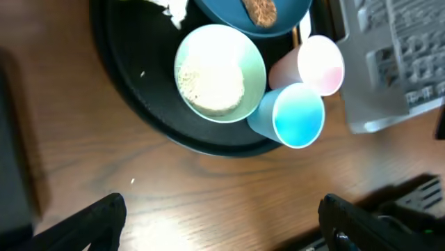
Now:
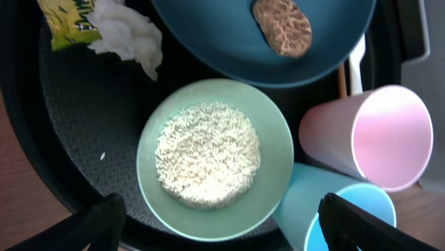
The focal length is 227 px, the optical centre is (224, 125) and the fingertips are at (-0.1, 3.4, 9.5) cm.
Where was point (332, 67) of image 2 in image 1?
[288, 28]
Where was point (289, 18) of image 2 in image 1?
[263, 1]
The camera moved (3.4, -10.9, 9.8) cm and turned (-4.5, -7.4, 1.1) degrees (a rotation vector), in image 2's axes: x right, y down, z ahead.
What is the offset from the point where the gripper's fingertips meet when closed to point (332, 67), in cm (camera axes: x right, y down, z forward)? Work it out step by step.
Same point in image 1: (288, 28)
Lens distortion: small
Without the rotation = (288, 28) rotated by (4.5, 7.4, -1.1) degrees = (322, -1)
Disparity in y = -1 - 67 = -68 px
Pixels from centre = -1 - 125 = -126 px
Depth = (focal length * move down - pixels from centre * move ahead) / disparity = (227 * (-10.9) - (-126) * 9.8) / (-68) = (-2474.3 - (-1234.8)) / (-68) = -1239.5 / (-68) = 18.2 cm
Right of the camera = (x - centre x) * depth / focal length = (332 - 224) * 18.2 / 227 = 8.7 cm
Down from the camera = (y - centre y) * depth / focal length = (67 - 125) * 18.2 / 227 = -4.7 cm
Offset = (right, down, depth) - fingertips = (8.7, -4.7, 18.2) - (-0.1, 3.4, 9.5) = (8.8, -8.1, 8.7) cm
Would closing now pinch that exact spot? no
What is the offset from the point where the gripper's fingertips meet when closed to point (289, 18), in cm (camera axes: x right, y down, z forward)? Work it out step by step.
Same point in image 1: (263, 1)
Lens distortion: small
Without the rotation = (263, 1) rotated by (4.5, 7.4, -1.1) degrees = (294, -29)
Disparity in y = -29 - 18 = -47 px
Pixels from centre = -29 - 125 = -154 px
Depth = (focal length * move down - pixels from centre * move ahead) / disparity = (227 * (-10.9) - (-154) * 9.8) / (-47) = (-2474.3 - (-1509.2)) / (-47) = -965.1 / (-47) = 20.5 cm
Right of the camera = (x - centre x) * depth / focal length = (289 - 224) * 20.5 / 227 = 5.9 cm
Down from the camera = (y - centre y) * depth / focal length = (18 - 125) * 20.5 / 227 = -9.7 cm
Offset = (right, down, depth) - fingertips = (5.9, -9.7, 20.5) - (-0.1, 3.4, 9.5) = (6.0, -13.1, 11.0) cm
Would closing now pinch that exact spot? no
